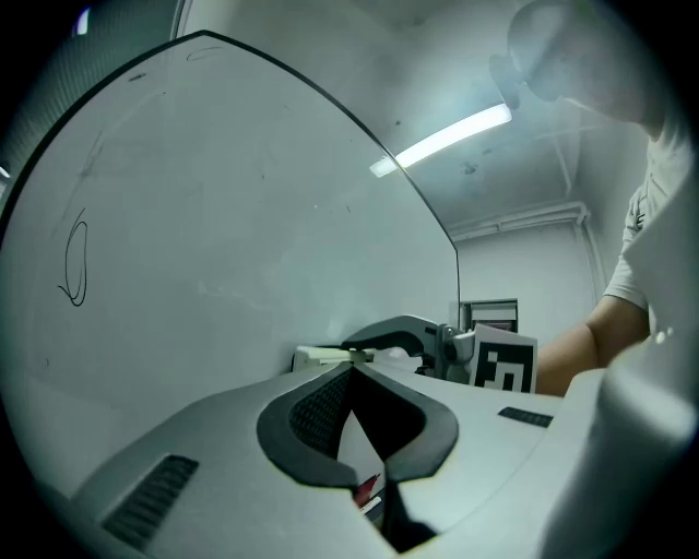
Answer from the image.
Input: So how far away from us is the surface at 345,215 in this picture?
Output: 9.4 in
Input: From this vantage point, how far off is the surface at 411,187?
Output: 17.4 in
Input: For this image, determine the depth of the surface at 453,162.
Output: 52.9 in
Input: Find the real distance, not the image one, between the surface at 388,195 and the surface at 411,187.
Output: 6.9 in
